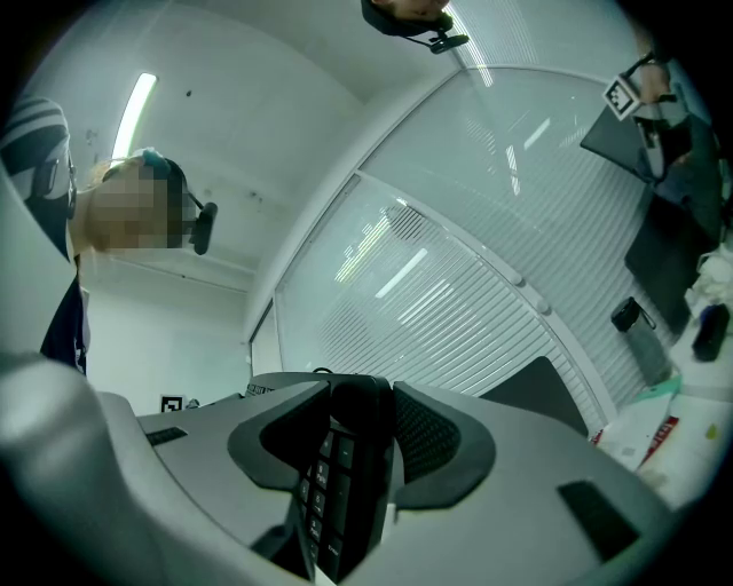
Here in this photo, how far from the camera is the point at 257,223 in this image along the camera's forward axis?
1.961m

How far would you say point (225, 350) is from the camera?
156.3 cm

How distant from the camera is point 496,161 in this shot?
0.426 meters

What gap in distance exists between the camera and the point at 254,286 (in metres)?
2.008

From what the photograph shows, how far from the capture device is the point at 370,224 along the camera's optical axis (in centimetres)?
82.3

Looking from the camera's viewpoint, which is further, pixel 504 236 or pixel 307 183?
pixel 307 183

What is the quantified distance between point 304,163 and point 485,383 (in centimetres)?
245.9

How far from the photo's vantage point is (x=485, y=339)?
0.384 metres

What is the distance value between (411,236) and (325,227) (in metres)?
0.751

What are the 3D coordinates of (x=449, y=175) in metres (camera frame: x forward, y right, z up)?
(0.552, 0.324, 0.466)

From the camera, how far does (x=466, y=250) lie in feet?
1.535

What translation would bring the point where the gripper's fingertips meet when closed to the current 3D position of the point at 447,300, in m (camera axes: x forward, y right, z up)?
(0.376, 0.247, 0.041)

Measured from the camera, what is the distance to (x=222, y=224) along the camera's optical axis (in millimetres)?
1796

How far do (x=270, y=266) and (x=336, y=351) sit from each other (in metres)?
1.422

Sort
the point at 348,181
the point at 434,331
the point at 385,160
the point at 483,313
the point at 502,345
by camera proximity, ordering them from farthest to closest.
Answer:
the point at 348,181 > the point at 385,160 > the point at 434,331 > the point at 483,313 > the point at 502,345

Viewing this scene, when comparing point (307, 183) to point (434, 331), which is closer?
point (434, 331)

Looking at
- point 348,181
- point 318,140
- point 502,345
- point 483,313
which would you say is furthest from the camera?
point 318,140

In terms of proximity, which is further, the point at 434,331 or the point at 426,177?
the point at 426,177

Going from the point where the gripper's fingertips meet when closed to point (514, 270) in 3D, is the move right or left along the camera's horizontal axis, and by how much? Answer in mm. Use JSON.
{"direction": "right", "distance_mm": 385}

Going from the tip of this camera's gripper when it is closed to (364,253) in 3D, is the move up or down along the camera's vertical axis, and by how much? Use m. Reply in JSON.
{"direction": "up", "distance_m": 0.254}

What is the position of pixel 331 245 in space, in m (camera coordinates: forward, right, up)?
(1.033, -0.209, 0.313)

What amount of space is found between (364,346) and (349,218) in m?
0.739

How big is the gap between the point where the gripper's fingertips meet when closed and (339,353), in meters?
0.674

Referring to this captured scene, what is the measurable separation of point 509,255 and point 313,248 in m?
1.147

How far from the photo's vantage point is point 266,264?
186.8 centimetres

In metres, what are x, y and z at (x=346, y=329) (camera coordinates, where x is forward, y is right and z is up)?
(0.752, -0.084, -0.144)

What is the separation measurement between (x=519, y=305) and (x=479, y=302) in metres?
0.103
